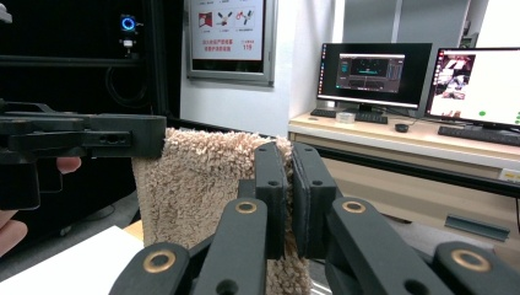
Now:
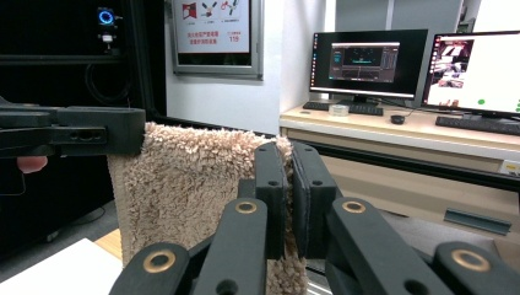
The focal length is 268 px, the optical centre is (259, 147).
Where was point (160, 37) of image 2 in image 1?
[177, 43]
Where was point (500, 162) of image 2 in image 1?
[500, 171]
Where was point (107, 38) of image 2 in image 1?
[127, 43]
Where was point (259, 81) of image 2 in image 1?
[270, 88]
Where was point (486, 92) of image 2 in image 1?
[487, 104]
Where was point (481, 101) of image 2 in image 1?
[482, 113]
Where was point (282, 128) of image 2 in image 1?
[290, 133]
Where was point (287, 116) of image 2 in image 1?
[296, 122]
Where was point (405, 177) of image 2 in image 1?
[408, 183]
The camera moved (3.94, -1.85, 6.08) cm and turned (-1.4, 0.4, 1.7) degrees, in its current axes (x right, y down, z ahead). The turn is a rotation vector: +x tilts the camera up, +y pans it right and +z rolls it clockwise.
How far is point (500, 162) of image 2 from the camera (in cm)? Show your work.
Match in image 1: (500, 171)
Lens distortion: small
Without the rotation = (500, 171) rotated by (1.4, -0.4, -1.7) degrees = (497, 157)
Shift in y = 157 − 162 = -5 px, too small to triangulate
Estimated depth ≈ 100.4 cm
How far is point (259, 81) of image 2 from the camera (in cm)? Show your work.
Match in image 1: (270, 88)
Lens distortion: small
Without the rotation = (270, 88) rotated by (1.4, -0.4, -1.7) degrees = (266, 81)
Shift in x = 266 − 259 = 7 px, too small to triangulate
Estimated depth ≈ 140.9 cm
